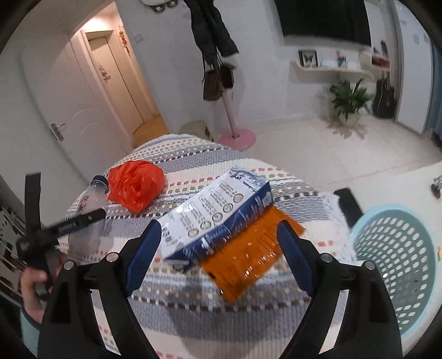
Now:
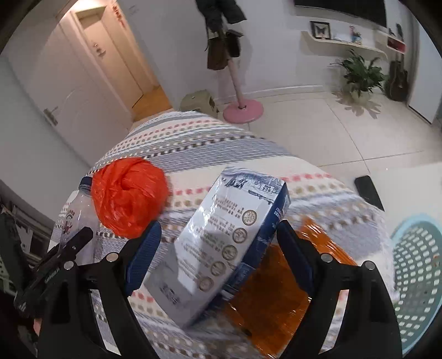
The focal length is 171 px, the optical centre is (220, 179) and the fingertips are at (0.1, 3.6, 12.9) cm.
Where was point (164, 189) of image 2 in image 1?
[162, 182]
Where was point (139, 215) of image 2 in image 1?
[143, 194]
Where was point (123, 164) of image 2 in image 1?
[134, 163]
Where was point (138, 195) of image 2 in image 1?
[144, 180]
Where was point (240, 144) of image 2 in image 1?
[216, 153]
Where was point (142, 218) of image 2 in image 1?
[145, 196]
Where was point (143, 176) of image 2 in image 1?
[148, 170]
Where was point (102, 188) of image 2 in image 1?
[118, 175]
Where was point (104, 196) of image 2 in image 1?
[119, 181]
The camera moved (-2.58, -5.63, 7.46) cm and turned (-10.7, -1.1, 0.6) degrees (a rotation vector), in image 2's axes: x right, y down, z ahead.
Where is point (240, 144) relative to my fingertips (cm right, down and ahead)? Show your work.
In image 1: (216, 153)
Lens distortion: small
Without the rotation = (216, 153) rotated by (10.7, 1.1, -0.6) degrees = (219, 119)
Parallax in y = 119 - 144 = -25 px
Pixels from centre = 119 - 179 = -60 px
Depth = (focal length * move down - pixels from centre * move ahead) / parallax = (171 * (-5.63) - (-60) * 7.46) / (-25) = (-962.73 - (-447.6)) / (-25) = -515.13 / (-25) = 20.6 cm
Right of the camera ≈ 2.5 cm
Down from the camera ≈ -4.4 cm
From the fingertips = (right, down, depth) - fingertips = (2.5, -4.4, 20.6) - (0.1, 3.6, 12.9) = (2.4, -8.0, 7.7) cm
Between the fingers? no
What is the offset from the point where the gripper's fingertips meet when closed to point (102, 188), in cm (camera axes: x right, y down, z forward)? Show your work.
In image 1: (118, 175)
Lens distortion: too large to triangulate
Estimated depth ≈ 14.6 cm
Right of the camera ≈ -12.3 cm
Down from the camera ≈ 0.9 cm
From the fingertips = (right, down, depth) - fingertips = (-12.3, 0.9, 14.6) - (0.1, 3.6, 12.9) = (-12.4, -2.7, 1.7) cm
Between the fingers? no
